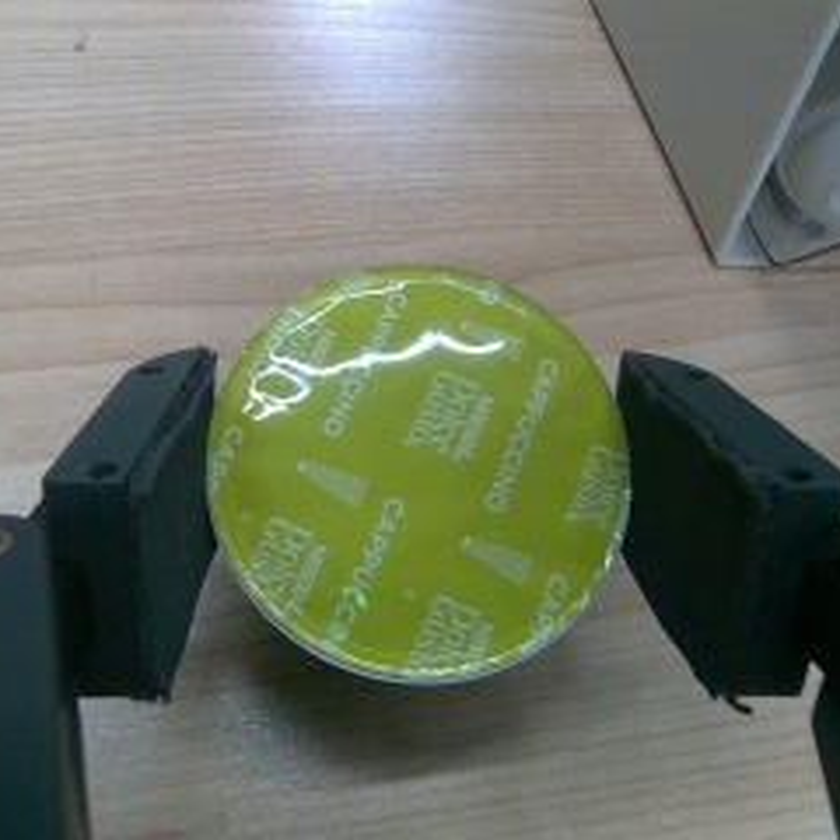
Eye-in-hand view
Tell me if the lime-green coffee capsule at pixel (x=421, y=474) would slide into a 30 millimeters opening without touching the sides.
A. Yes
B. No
B
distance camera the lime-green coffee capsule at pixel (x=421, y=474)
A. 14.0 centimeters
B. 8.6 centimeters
B
